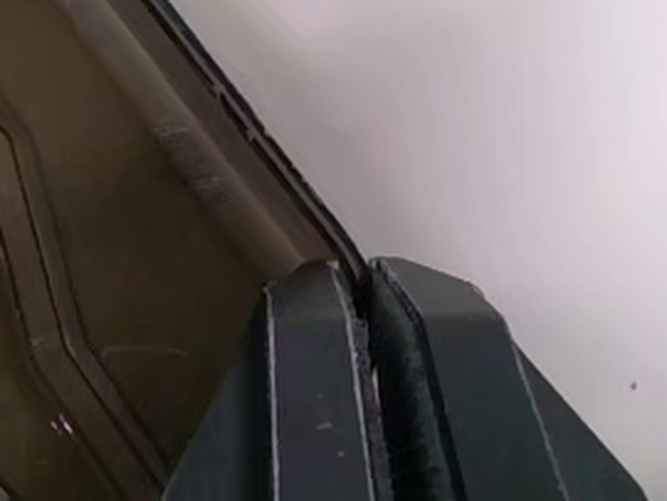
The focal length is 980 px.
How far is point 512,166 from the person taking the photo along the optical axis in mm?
127

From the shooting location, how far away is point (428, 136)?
0.125 metres

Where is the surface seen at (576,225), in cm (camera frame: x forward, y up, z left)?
(12.6, 0.3, -3.0)

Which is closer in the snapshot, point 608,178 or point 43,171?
point 43,171

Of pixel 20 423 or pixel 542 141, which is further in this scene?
pixel 542 141

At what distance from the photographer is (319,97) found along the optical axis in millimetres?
123

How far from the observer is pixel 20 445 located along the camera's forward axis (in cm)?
9.6

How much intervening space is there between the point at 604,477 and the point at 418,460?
0.012 m

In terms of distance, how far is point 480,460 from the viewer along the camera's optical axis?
6.7cm

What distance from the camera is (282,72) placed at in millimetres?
122

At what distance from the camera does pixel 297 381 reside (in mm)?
73

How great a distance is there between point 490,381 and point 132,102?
5.6 cm

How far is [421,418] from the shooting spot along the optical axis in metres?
0.071

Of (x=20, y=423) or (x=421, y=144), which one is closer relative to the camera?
(x=20, y=423)

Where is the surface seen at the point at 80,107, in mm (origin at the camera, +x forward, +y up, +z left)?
(107, 16, 28)

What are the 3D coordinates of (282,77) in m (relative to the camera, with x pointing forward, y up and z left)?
(0.122, 0.022, 0.006)

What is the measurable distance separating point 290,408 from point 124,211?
0.138ft

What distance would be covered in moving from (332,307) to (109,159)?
0.121ft

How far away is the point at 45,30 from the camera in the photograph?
0.356 feet

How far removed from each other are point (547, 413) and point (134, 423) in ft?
0.145

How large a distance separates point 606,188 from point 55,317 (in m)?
0.071
